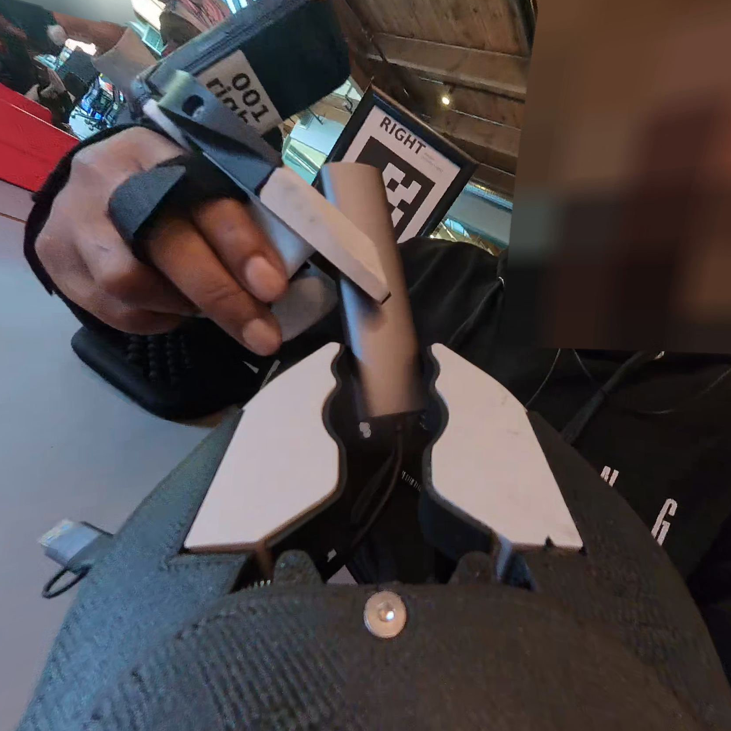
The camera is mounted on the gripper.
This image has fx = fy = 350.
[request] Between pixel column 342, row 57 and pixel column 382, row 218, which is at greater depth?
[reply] Pixel column 342, row 57.
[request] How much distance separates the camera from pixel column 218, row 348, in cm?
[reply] Around 41.9 cm.
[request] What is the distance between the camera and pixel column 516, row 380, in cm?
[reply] Around 29.4 cm.
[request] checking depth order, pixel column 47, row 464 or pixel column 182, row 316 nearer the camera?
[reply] Pixel column 182, row 316.
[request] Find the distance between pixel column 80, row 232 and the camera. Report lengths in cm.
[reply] Around 14.5 cm.
